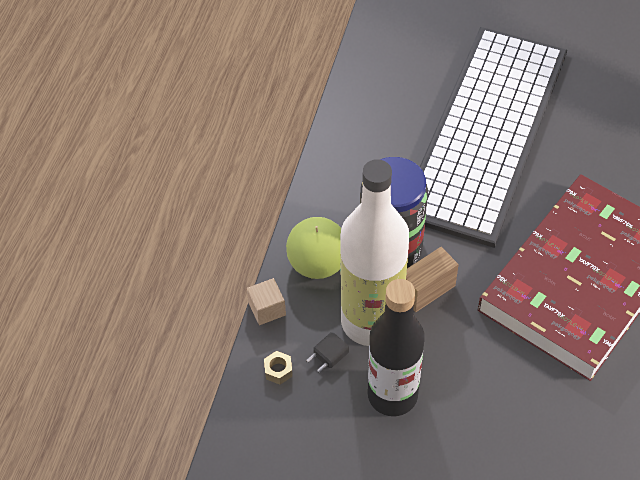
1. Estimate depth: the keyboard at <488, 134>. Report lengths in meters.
Approximately 1.60 m.
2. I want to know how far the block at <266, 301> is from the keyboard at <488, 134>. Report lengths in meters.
Roughly 0.40 m in a straight line.
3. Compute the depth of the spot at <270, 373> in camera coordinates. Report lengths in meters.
1.40 m or so.
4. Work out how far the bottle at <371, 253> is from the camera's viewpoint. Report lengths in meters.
It's roughly 1.28 m from the lens.
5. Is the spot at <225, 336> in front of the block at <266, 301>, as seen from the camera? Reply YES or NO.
NO
